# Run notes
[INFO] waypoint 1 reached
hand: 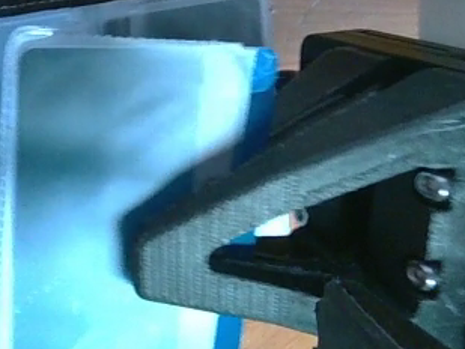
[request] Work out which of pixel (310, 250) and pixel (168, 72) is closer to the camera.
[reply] Pixel (168, 72).
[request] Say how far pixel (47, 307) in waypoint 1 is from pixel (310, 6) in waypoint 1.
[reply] Roughly 183 millimetres.
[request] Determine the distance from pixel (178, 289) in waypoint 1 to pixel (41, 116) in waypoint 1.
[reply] Roughly 45 millimetres.
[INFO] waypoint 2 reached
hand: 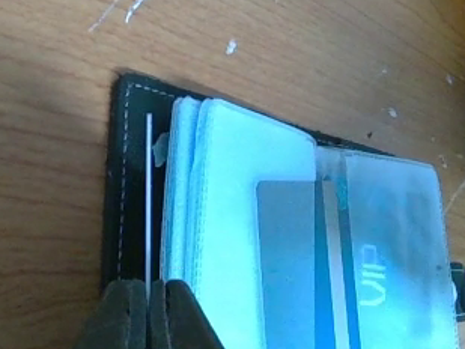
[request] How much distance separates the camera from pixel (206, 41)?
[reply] Roughly 179 millimetres.
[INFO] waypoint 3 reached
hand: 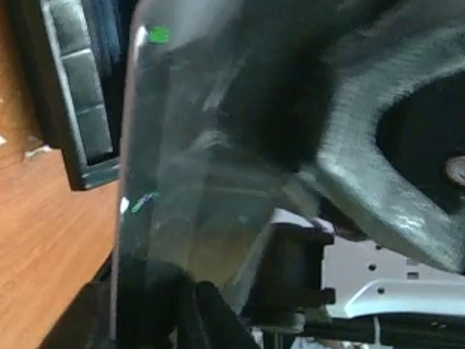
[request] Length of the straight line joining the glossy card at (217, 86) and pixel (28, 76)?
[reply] Roughly 234 millimetres.
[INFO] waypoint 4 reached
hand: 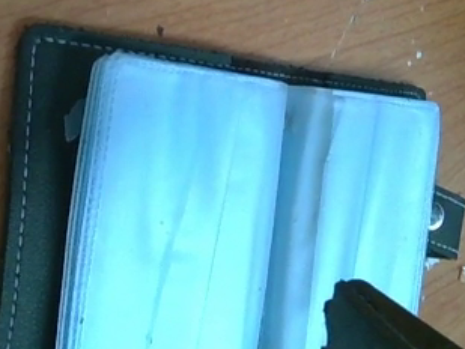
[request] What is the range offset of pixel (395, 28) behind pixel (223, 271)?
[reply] Roughly 58 millimetres.
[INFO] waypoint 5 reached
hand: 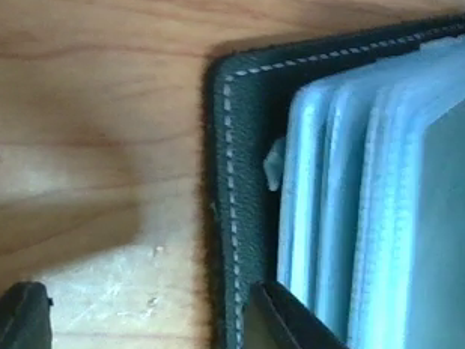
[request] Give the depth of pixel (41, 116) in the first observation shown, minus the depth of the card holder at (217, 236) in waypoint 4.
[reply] -48 millimetres.
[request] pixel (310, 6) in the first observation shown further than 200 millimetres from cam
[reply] Yes.
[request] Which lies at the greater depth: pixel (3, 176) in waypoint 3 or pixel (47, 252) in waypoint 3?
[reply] Pixel (47, 252) in waypoint 3.
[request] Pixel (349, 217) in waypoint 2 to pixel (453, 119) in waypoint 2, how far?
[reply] Roughly 131 millimetres.
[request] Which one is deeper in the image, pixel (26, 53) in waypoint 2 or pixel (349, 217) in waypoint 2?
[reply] Pixel (349, 217) in waypoint 2.
